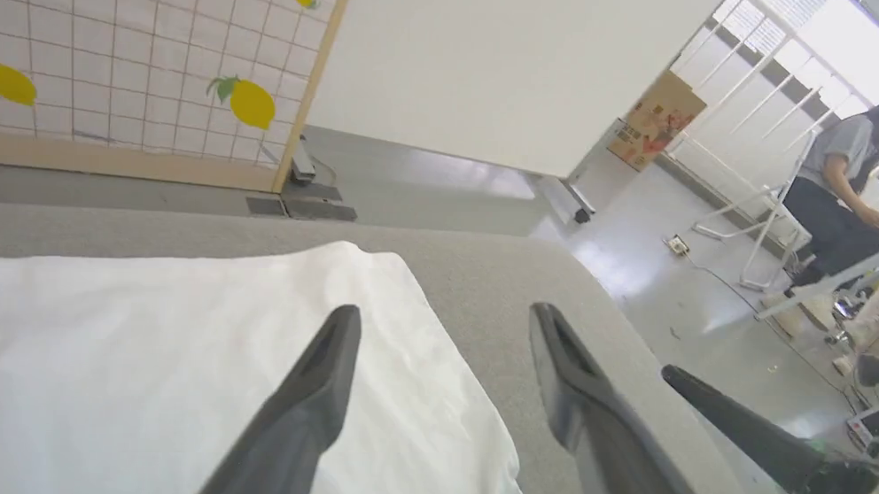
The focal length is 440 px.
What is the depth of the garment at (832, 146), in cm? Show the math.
Actual size ≈ 25.4 cm
Edges: (818, 135), (860, 168)
Size in the image = √((860 - 818)² + (168 - 135)²) = 53 px
Depth = focal length · actual size / size in the image = 440 · 25.4 / 53 = 210.9 cm
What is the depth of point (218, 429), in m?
0.255
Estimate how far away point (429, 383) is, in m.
0.353
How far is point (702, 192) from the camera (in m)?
2.959
